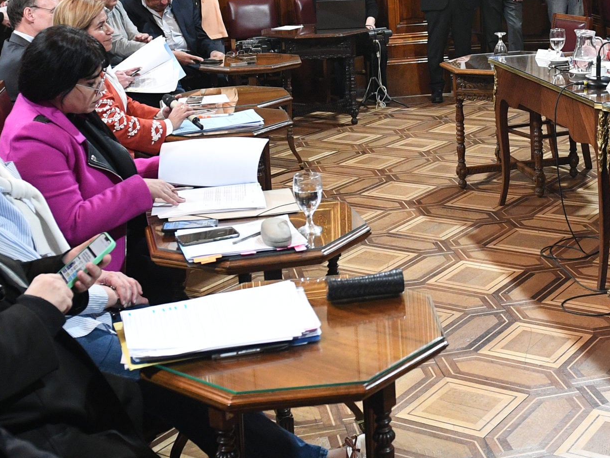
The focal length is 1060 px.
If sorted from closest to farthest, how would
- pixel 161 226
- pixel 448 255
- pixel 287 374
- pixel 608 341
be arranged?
1. pixel 287 374
2. pixel 161 226
3. pixel 608 341
4. pixel 448 255

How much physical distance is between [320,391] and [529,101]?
3.39 meters

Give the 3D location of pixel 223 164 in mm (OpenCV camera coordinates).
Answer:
(-249, -203, 3365)

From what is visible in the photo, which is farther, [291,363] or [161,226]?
[161,226]

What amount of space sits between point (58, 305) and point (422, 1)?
6680 millimetres

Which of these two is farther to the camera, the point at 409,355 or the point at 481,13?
the point at 481,13

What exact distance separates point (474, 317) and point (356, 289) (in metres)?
1.89

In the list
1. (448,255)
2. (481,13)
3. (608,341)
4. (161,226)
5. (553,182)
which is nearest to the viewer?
(161,226)

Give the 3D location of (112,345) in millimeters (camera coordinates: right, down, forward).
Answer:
(-475, 286, 2811)

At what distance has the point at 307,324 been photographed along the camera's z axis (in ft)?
7.53

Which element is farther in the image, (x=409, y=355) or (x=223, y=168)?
(x=223, y=168)

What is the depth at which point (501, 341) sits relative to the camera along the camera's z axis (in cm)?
403

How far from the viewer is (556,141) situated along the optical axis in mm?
6273

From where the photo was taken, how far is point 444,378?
3772mm

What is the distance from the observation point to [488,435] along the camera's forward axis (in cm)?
332

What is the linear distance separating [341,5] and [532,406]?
4.98 meters

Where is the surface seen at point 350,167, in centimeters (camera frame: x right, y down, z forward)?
(29, -39, 677)

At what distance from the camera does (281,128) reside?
4.50m

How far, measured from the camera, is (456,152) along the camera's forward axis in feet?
22.7

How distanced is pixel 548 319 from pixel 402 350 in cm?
212

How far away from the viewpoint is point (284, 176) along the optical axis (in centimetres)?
644

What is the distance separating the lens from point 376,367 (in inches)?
84.5

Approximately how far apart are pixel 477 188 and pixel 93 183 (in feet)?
10.8
